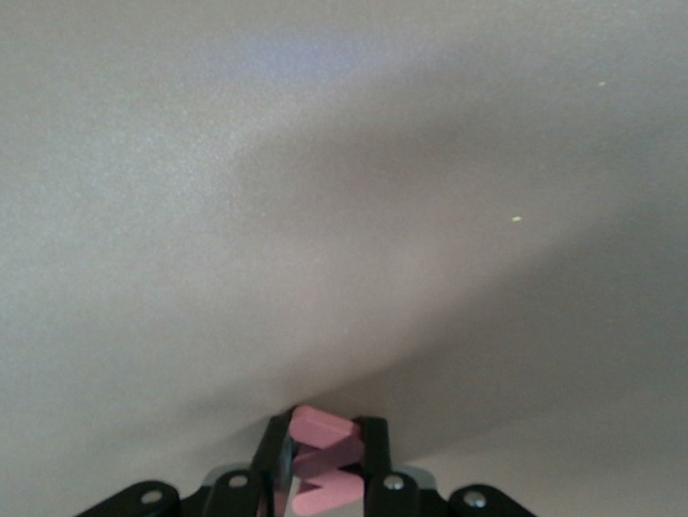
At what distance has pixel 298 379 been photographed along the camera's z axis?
15.6cm

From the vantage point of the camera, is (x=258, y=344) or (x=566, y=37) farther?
(x=258, y=344)

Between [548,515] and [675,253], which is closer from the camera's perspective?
[675,253]

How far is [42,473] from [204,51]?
152 millimetres

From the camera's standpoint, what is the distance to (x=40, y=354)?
0.519 ft

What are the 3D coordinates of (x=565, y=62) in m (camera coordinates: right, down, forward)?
(0.062, -0.055, 0.133)

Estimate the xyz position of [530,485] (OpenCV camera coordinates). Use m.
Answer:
(0.065, 0.079, 0.160)

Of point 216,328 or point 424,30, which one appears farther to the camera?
point 216,328

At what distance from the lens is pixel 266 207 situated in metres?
0.14

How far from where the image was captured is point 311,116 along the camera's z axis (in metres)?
0.14

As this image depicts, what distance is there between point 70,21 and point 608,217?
0.543 ft

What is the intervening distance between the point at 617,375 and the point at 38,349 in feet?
0.62

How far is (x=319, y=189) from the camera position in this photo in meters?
0.14

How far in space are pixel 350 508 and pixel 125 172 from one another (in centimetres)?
13.4

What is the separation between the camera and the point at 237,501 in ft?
0.36

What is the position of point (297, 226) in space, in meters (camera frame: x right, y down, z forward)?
(-0.014, -0.010, 0.146)

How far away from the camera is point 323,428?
5.73 inches

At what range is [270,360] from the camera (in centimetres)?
15.5

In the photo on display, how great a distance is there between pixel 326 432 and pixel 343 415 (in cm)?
1.3

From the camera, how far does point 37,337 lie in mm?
157

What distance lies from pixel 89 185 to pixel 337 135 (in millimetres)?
76
